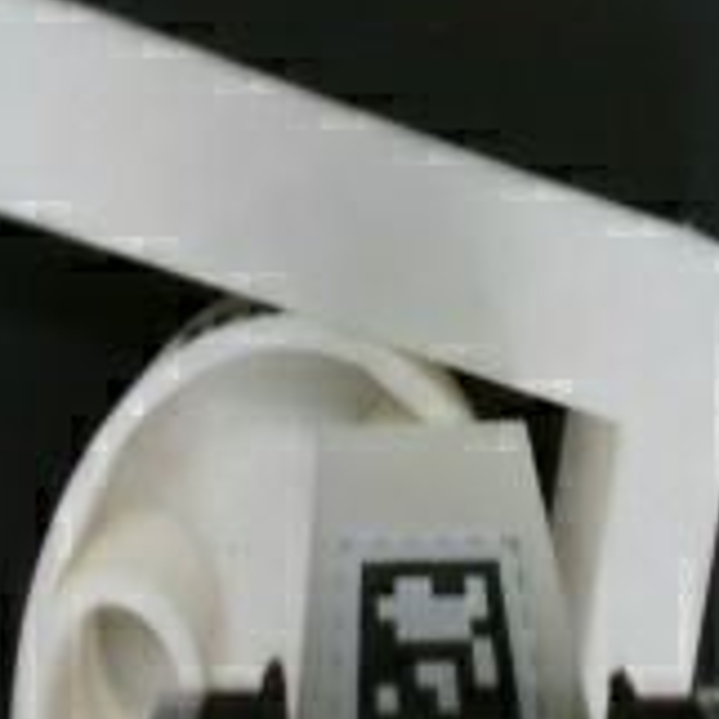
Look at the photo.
The spot at pixel [587, 618] has a depth from the camera of 0.128 m.
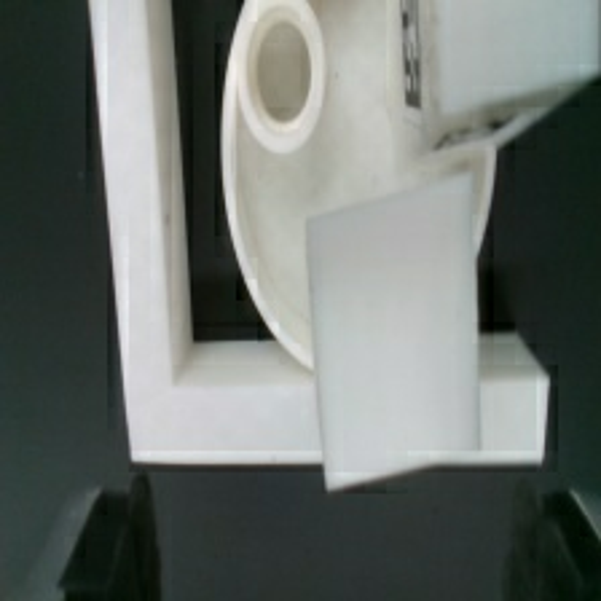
The spot at pixel [446, 293] has a depth from the camera of 0.101 m.
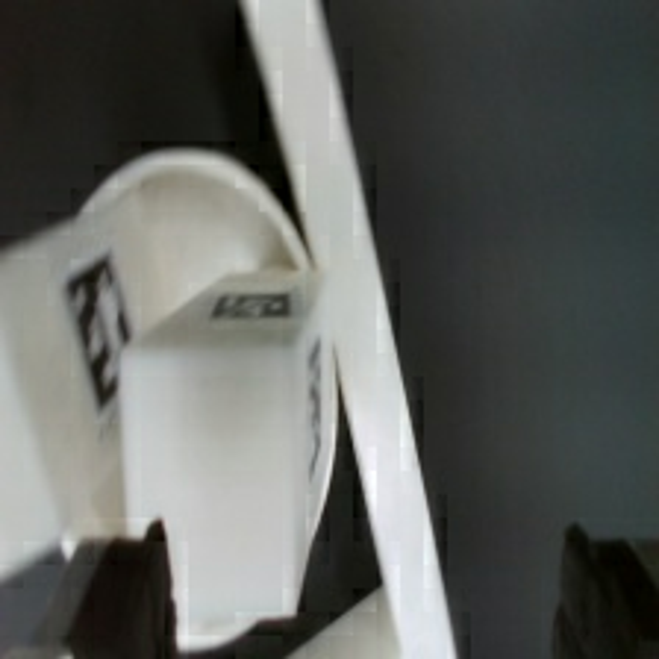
The spot at pixel [251, 504] has a depth from the camera of 0.101 m.
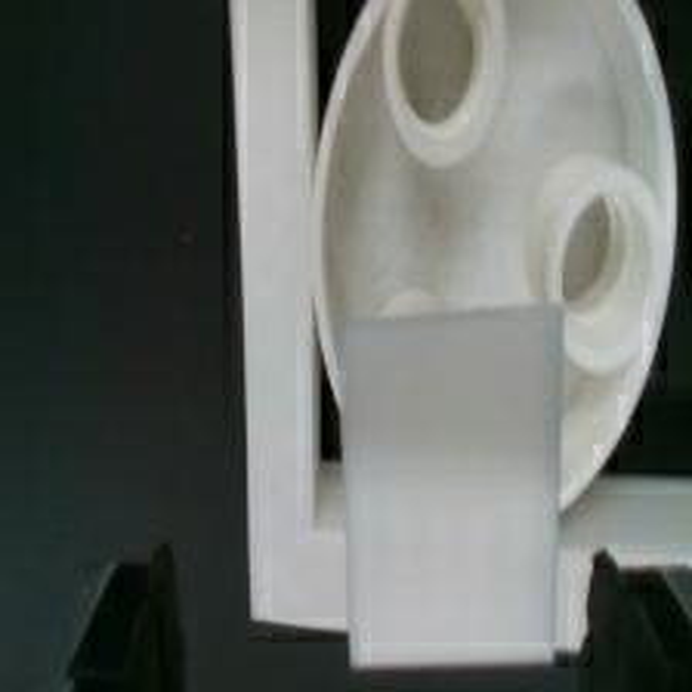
The spot at pixel [273, 242] has a depth from the camera of 0.140 m.
